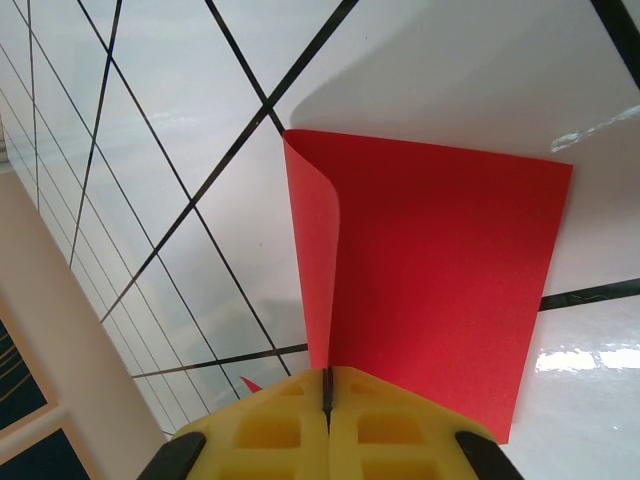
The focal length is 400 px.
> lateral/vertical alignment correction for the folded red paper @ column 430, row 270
1.2 inches right; 0.6 inches up
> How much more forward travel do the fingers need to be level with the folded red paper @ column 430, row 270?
1.2 inches
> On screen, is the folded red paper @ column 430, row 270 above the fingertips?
yes
